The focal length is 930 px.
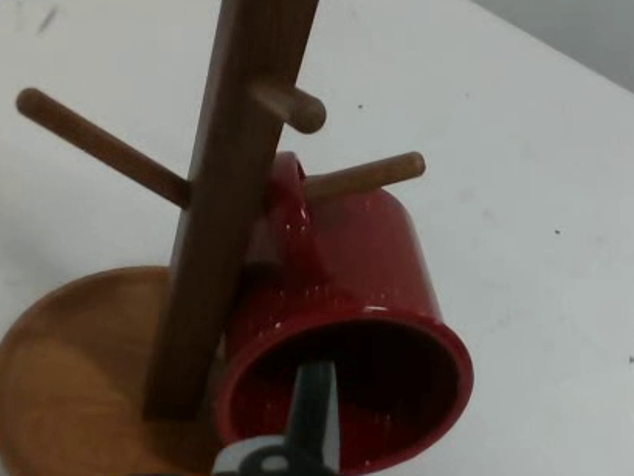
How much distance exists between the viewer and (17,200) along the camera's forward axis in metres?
0.494

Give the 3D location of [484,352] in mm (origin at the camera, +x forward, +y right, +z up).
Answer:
(496, 90, -62)

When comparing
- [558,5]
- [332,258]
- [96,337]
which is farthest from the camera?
[558,5]

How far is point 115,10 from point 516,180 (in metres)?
0.285

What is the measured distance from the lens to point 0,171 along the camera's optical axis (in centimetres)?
50.5

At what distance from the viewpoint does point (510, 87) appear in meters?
0.699

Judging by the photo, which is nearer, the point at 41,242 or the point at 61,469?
the point at 61,469

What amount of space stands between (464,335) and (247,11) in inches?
11.11

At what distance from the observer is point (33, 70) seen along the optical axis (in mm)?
567

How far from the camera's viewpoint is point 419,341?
0.376m

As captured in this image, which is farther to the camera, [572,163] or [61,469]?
[572,163]

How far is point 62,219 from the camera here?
492 millimetres

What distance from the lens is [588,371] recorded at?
0.502 metres

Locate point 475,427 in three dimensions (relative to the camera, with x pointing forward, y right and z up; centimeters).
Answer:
(45.7, 7.8, -9.4)

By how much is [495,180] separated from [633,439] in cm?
20.3

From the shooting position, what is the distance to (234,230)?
0.325 metres

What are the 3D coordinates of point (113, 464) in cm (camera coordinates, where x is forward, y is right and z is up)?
(38.3, -8.2, -9.2)

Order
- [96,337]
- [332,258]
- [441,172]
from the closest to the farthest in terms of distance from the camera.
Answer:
1. [332,258]
2. [96,337]
3. [441,172]

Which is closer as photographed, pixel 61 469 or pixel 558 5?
pixel 61 469

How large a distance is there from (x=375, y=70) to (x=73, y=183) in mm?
248

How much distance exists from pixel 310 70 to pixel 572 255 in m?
0.218

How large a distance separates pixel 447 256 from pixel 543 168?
0.430 ft

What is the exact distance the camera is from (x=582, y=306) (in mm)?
540
